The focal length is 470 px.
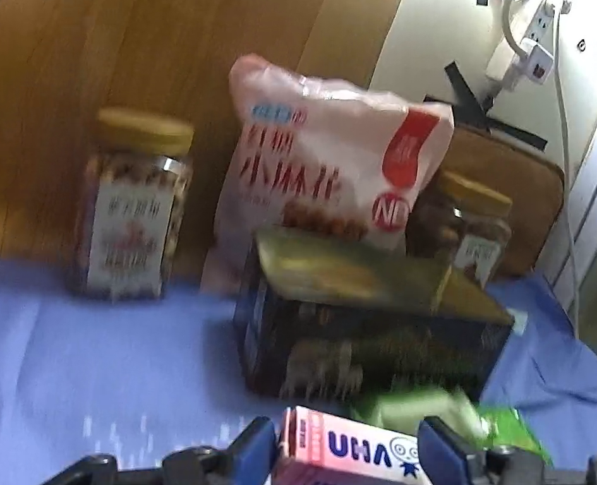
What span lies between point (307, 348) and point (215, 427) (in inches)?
3.18

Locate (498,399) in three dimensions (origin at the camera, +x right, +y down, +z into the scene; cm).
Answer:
(17.5, 13.5, 37.0)

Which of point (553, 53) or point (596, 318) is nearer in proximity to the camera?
point (553, 53)

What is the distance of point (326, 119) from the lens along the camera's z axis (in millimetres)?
428

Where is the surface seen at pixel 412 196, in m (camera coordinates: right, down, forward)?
(0.114, -0.049, 0.471)

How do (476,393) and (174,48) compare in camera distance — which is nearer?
(476,393)

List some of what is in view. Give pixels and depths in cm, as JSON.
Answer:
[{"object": "blue tablecloth", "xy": [27, 377], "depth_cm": 25.3}, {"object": "long pink UHA candy box", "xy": [343, 447], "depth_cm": 13.3}]

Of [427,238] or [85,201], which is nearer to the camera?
[85,201]

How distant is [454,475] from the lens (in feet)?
0.317

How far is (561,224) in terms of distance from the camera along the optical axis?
0.674 meters

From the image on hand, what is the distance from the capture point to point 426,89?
0.523m

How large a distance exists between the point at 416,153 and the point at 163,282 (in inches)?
11.17

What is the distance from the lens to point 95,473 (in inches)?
3.30

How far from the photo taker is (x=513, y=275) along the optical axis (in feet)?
2.227

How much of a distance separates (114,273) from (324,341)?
191mm

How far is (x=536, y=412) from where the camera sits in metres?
0.368

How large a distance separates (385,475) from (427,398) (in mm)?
185

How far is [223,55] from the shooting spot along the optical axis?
0.430 metres
